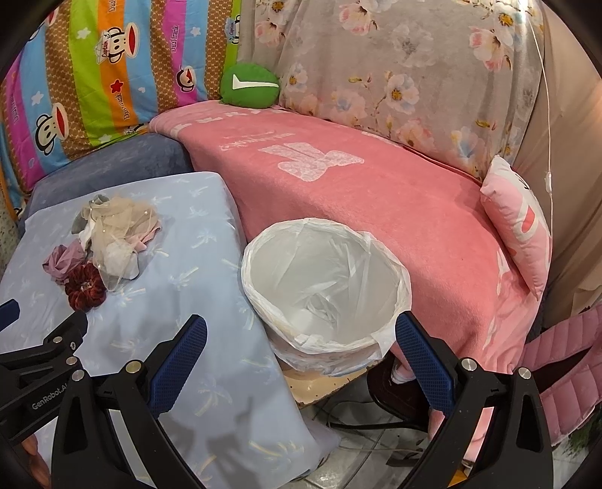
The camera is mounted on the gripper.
**camera to the bin @ x=391, y=278 distance pls
Reply in plain English.**
Approximately 0.363 meters.

**camera to the point at x=400, y=202 distance pls
Reply in plain English.**
Approximately 0.488 meters.

**camera to the point at x=411, y=272 distance pls
Reply in plain English.**
Approximately 0.365 meters.

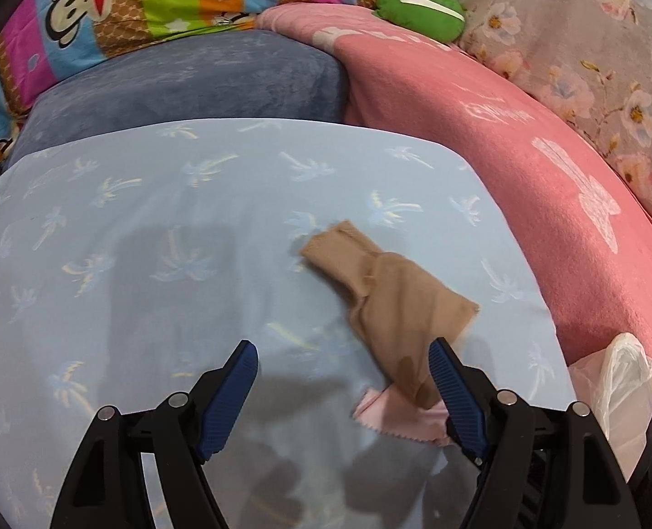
**camera to the light blue palm-print pillow @ x=155, y=243 distance pls
Reply in plain English.**
Approximately 0.172 meters.

**camera to the pink blanket @ x=542, y=198 distance pls
Reply in plain English.**
Approximately 0.272 meters.

**camera to the pink cloth @ x=396, y=416 distance pls
Reply in plain English.**
Approximately 0.139 meters.

